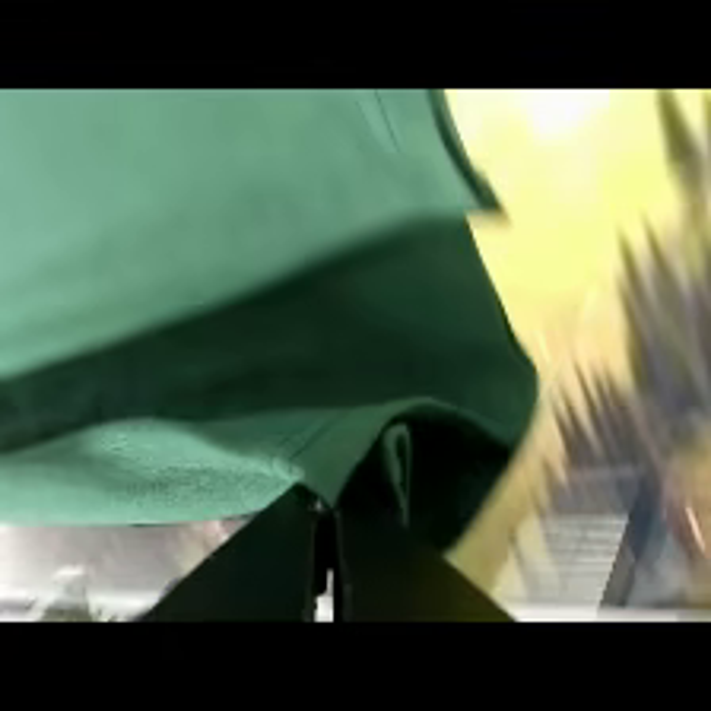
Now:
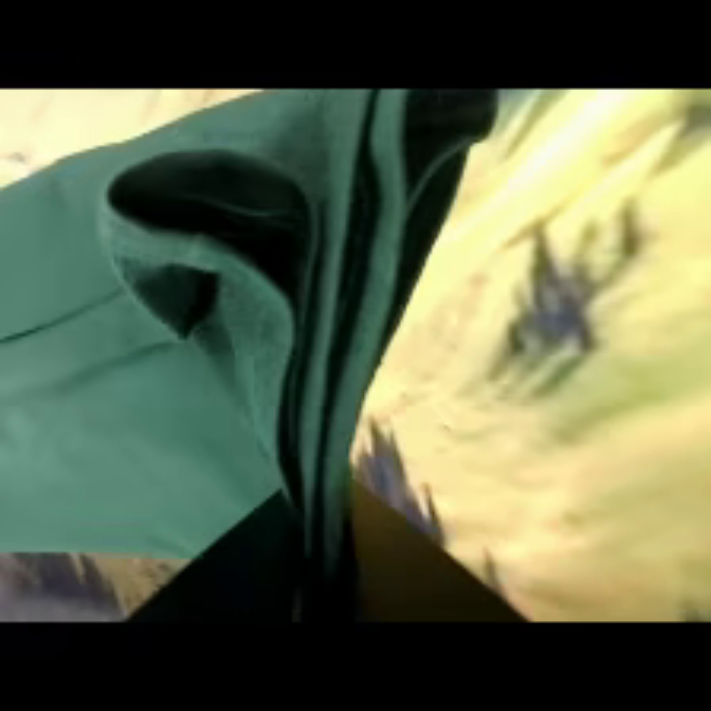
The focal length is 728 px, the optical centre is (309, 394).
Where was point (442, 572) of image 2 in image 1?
on the gripper
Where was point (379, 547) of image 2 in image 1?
on the gripper
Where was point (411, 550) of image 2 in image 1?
on the gripper
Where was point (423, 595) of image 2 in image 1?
on the gripper
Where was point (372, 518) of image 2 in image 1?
on the gripper
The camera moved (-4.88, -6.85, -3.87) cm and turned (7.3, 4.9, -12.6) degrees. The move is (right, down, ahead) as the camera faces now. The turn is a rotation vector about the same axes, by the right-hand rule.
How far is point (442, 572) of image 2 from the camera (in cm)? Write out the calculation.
Same point in image 1: it moves with the camera, so can't triangulate
Depth by eye ≈ 11.5 cm
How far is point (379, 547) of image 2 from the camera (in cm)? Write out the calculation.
Same point in image 1: it moves with the camera, so can't triangulate
Depth by eye ≈ 12.4 cm
